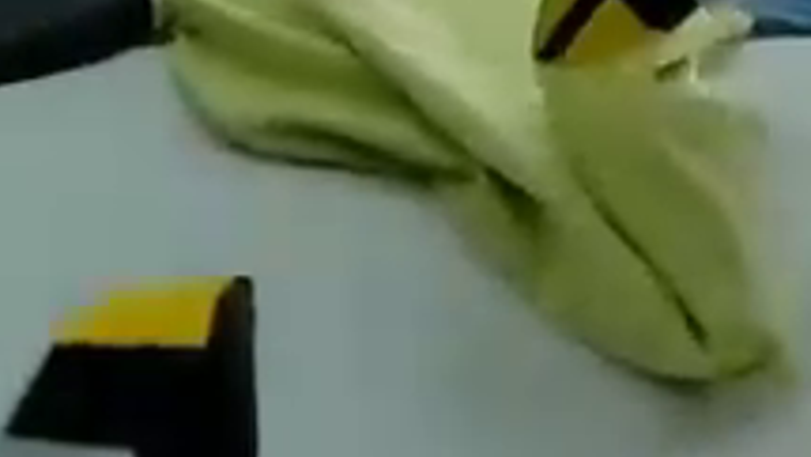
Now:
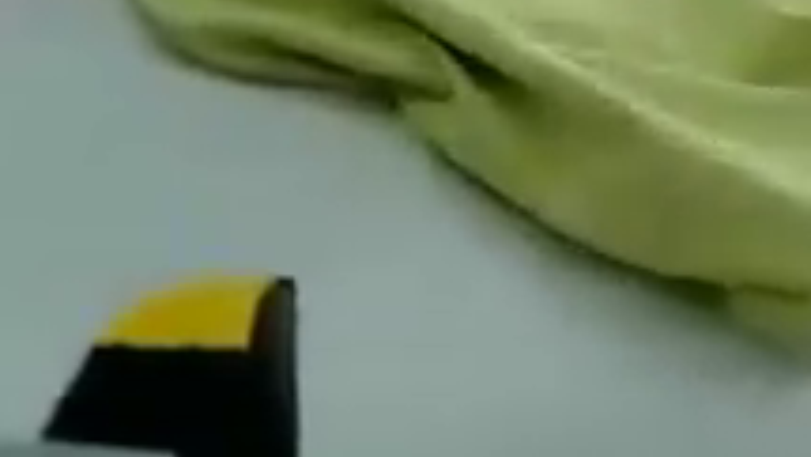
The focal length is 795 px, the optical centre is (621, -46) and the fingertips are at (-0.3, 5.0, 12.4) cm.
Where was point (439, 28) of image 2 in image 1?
[471, 118]
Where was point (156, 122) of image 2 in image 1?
[208, 210]
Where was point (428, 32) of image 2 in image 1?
[461, 122]
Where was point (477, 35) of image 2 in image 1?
[506, 124]
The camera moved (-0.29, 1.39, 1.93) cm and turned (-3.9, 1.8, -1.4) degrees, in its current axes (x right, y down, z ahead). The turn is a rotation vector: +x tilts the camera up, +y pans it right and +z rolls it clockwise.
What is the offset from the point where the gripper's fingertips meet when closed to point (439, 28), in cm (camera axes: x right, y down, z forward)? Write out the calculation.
Same point in image 1: (471, 118)
Lens distortion: too large to triangulate
Estimated depth ≈ 25.0 cm
Right of the camera ≈ -5.9 cm
Down from the camera ≈ 2.4 cm
Offset = (right, down, depth) - fingertips = (-5.9, 2.4, 25.0) - (-0.3, 5.0, 12.4) = (-5.6, -2.6, 12.6) cm
Is that point where the fingertips would close? no
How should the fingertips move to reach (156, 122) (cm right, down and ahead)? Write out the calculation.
Same point in image 1: (208, 210)
Lens distortion: too large to triangulate
Estimated depth ≈ 19.7 cm
Right of the camera ≈ -13.4 cm
Down from the camera ≈ 4.8 cm
Offset = (right, down, depth) - fingertips = (-13.4, 4.8, 19.7) - (-0.3, 5.0, 12.4) = (-13.1, -0.2, 7.3) cm
Is that point where the fingertips would close? no
